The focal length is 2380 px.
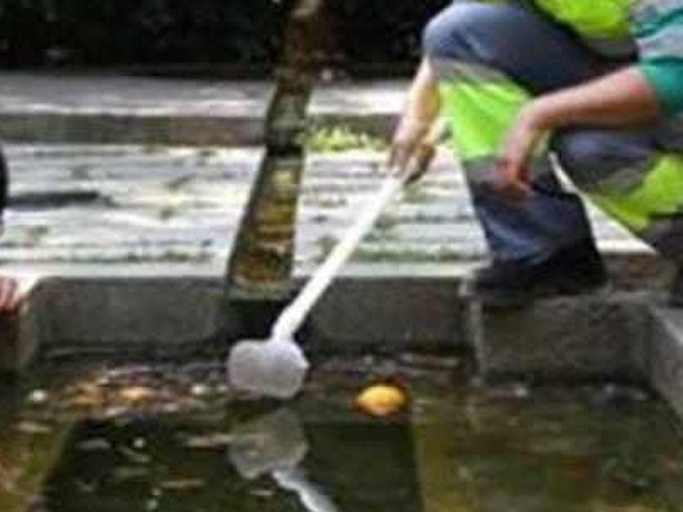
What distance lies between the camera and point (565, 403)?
414cm

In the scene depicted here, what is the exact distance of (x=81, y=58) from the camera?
35.0 ft

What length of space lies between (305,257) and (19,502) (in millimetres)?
1634

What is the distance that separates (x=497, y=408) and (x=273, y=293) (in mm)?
617

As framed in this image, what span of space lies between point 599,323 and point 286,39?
620cm

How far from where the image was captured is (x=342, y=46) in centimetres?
1054

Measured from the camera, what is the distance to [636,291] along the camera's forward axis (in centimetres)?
439

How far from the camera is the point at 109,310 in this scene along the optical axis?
15.2 ft

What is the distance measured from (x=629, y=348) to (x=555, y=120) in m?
0.57

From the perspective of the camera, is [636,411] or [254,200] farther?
[254,200]

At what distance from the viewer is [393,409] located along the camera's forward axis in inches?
160

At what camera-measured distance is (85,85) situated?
9166 mm

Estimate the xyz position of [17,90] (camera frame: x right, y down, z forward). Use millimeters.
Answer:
(-1205, -617, 8818)

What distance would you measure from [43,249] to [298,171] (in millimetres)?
1821

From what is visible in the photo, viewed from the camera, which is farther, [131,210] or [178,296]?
[131,210]

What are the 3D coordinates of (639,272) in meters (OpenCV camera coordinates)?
(0.57, 0.03, 4.59)

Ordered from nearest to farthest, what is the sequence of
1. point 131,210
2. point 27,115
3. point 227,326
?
point 227,326 → point 131,210 → point 27,115

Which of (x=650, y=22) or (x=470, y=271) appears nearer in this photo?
(x=650, y=22)

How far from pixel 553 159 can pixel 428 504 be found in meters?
1.00

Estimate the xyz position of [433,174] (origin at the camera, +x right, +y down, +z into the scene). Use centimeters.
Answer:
(27, -24, 695)

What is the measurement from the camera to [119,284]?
4626 millimetres

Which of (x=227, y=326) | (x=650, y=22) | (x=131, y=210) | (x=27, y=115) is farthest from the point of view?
(x=27, y=115)

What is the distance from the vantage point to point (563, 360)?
4.31 m
